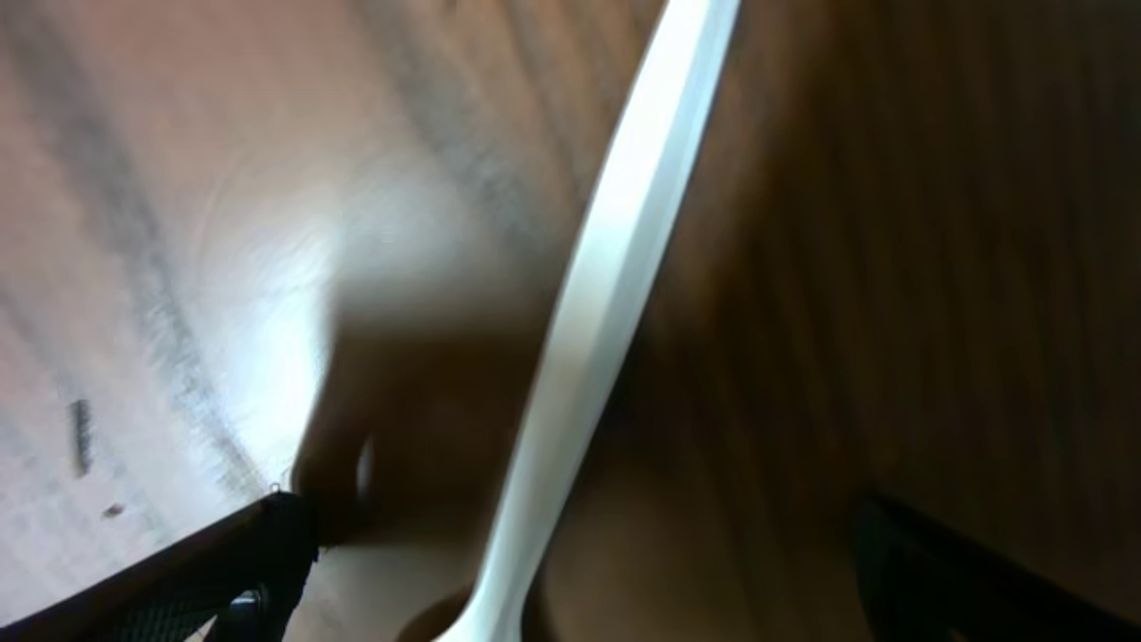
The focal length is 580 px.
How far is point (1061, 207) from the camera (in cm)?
8.1
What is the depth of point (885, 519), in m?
0.086
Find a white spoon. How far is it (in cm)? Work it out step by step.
Position in the image: (632, 213)
Endpoints: (556, 309), (632, 336)
Size in pixels = √((632 − 556)² + (336 − 309)²) = 81 px
True size ≈ 1.2 cm
Depth = focal length × true size ÷ size in pixels = 580 × 1.2 ÷ 81 = 8.6 cm
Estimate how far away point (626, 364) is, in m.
0.089
